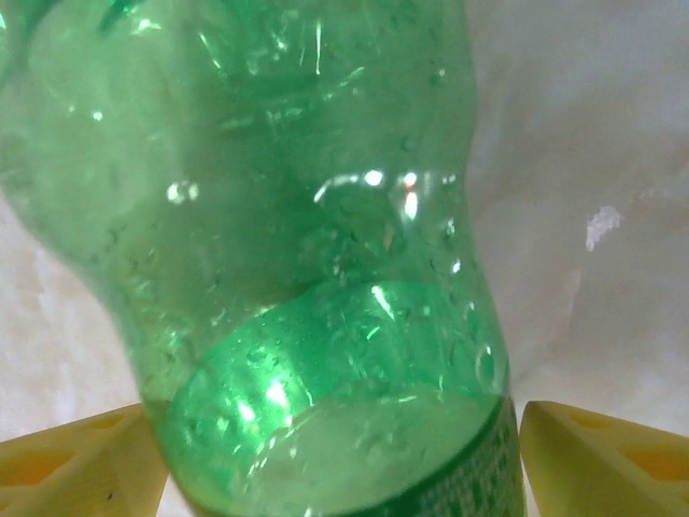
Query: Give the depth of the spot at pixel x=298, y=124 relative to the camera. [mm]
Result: ~88mm
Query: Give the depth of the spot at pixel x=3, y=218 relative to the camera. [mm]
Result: ~114mm
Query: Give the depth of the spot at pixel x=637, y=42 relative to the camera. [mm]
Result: ~77mm
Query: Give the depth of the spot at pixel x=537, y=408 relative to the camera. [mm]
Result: ~87mm
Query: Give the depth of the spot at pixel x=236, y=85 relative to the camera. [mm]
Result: ~88mm
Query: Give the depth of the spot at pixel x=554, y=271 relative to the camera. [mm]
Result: ~97mm
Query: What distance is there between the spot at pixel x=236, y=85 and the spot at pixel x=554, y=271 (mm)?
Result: ~82mm
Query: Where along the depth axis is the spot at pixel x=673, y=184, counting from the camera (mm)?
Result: ~86mm
